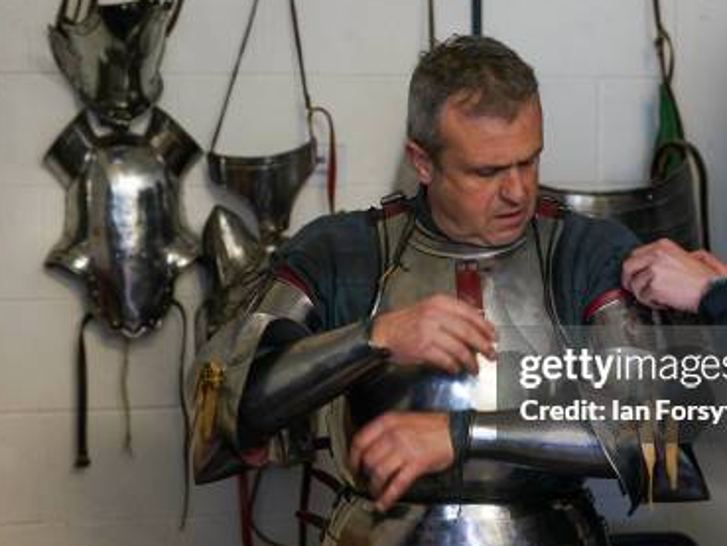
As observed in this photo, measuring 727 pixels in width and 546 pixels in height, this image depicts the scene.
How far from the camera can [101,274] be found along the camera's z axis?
289cm

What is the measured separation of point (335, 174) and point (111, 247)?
1.68ft

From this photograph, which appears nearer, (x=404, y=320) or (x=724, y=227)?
(x=404, y=320)

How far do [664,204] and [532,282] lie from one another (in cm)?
99

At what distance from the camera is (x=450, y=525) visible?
1.90 metres

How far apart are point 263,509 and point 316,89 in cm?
95

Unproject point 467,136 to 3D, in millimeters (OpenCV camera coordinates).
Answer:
(145, -189, 1868)

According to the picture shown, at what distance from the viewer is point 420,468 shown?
180 centimetres

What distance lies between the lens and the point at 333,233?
200cm

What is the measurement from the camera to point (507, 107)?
1.87 meters

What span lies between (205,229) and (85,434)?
0.52 m

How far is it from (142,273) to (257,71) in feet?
1.67

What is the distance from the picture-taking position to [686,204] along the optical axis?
287cm

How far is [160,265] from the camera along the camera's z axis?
290cm

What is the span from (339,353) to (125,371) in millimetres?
1292

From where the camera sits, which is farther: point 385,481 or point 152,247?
point 152,247

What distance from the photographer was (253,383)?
6.10 ft

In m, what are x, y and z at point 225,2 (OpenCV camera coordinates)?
(-0.30, -0.59, 2.94)

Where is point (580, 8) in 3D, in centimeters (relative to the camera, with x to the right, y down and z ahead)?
(49, -60, 304)

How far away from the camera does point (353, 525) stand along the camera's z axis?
6.46ft
